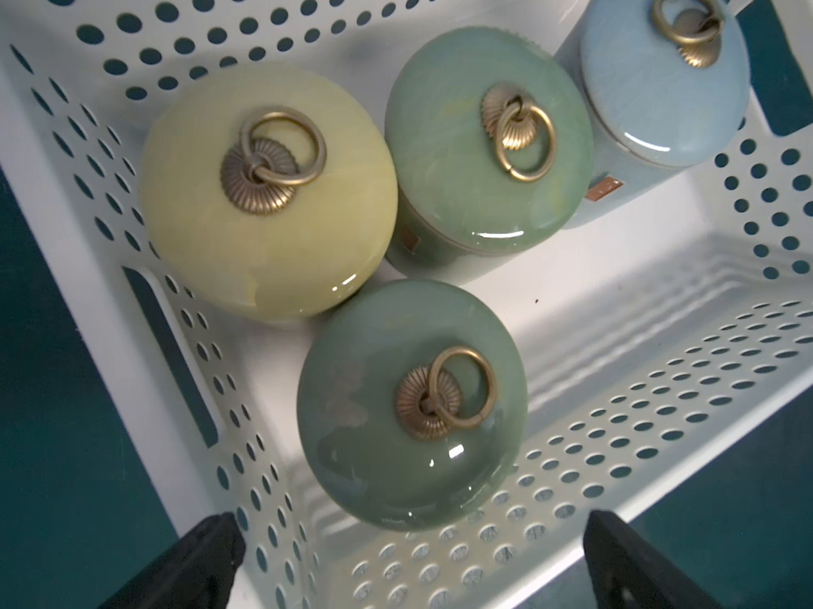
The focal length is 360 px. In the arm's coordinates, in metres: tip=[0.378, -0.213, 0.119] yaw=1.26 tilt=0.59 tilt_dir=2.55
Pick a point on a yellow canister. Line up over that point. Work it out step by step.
Yellow canister: at (267, 194)
Where the gripper would land: (404, 493)
Gap right in the picture ≈ -0.041 m
Gap up in the picture ≈ 0.082 m
Picture right, in the arm's axes = (cos(yaw), sin(yaw)) = (cos(1.26), sin(1.26)) = (0.306, 0.952)
Picture up, in the arm's axes = (-sin(yaw), cos(yaw)) = (-0.952, 0.306)
Move = gap right × picture right + gap up × picture up = -0.041 × (0.306, 0.952) + 0.082 × (-0.952, 0.306) = (-0.091, -0.014) m
Target = tip + move = (0.378, -0.213) + (-0.091, -0.014) = (0.287, -0.227) m
Length of the move = √((-0.091)² + (-0.014)²) = 0.092 m
Lined up already (within 0.02 m)? 0.092 ≥ 0.02, so no
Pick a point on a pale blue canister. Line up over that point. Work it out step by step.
Pale blue canister: at (663, 71)
Where the gripper would land: (404, 493)
Gap right in the picture ≈ 0.095 m
Gap up in the picture ≈ 0.137 m
Picture right, in the arm's axes = (cos(yaw), sin(yaw)) = (cos(1.26), sin(1.26)) = (0.306, 0.952)
Picture up, in the arm's axes = (-sin(yaw), cos(yaw)) = (-0.952, 0.306)
Move = gap right × picture right + gap up × picture up = 0.095 × (0.306, 0.952) + 0.137 × (-0.952, 0.306) = (-0.101, 0.132) m
Target = tip + move = (0.378, -0.213) + (-0.101, 0.132) = (0.277, -0.081) m
Length of the move = √((-0.101)² + 0.132²) = 0.166 m
Lined up already (within 0.02 m)? 0.166 ≥ 0.02, so no
